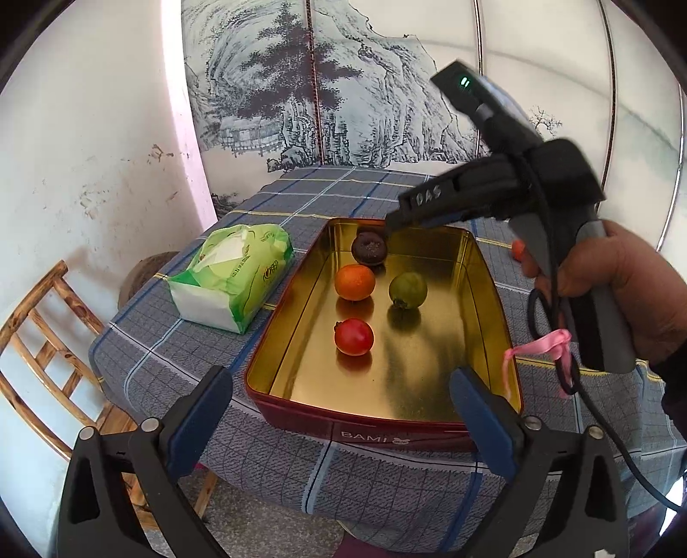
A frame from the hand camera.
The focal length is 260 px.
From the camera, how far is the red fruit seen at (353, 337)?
20.1 centimeters

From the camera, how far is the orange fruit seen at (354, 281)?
24.6 centimeters

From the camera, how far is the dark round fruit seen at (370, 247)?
29.9 centimeters

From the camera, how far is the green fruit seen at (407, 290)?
23.4 centimeters

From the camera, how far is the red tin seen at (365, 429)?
13.5 centimeters

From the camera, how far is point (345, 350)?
20.3 centimeters

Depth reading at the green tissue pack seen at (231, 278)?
22.3 centimeters

